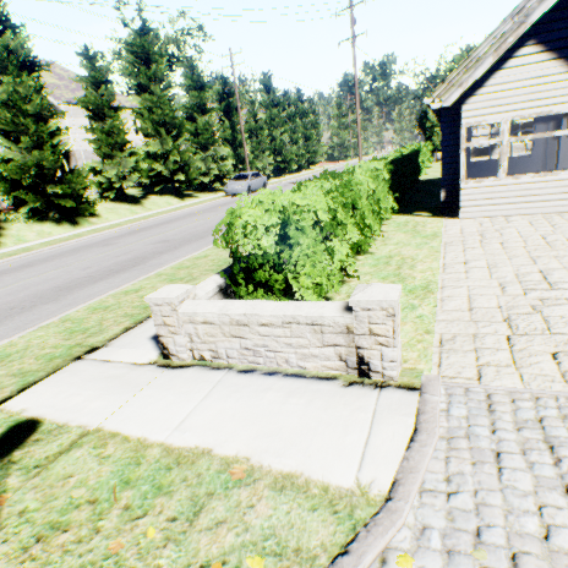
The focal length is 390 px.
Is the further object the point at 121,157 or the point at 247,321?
the point at 121,157

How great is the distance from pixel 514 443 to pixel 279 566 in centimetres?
198

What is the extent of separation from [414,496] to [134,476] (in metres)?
2.13

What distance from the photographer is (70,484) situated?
3.07m

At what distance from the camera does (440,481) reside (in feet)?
8.85

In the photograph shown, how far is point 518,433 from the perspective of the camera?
3.06 meters

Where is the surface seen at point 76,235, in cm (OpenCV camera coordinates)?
(-1013, -233, 1919)

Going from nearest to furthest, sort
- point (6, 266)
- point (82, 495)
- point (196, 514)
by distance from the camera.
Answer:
point (196, 514)
point (82, 495)
point (6, 266)

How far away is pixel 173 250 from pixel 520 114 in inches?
412

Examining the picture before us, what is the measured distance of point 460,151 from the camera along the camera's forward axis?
428 inches

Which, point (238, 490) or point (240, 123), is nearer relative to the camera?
point (238, 490)

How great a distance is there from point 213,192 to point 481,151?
2557 cm

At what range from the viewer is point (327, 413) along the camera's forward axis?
3.53m

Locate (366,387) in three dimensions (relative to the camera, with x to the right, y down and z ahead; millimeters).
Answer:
(818, 1028, 3845)

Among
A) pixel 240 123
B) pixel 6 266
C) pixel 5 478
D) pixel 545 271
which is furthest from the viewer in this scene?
pixel 240 123

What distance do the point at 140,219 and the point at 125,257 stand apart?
10825 mm

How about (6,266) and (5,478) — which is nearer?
(5,478)

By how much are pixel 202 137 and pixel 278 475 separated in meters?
34.9

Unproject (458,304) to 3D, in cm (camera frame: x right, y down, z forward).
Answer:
(255, 30, 572)

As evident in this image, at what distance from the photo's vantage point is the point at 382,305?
3.65 metres

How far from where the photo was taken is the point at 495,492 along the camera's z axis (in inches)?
101

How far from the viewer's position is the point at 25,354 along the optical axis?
5752mm

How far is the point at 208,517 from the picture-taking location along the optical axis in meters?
2.61
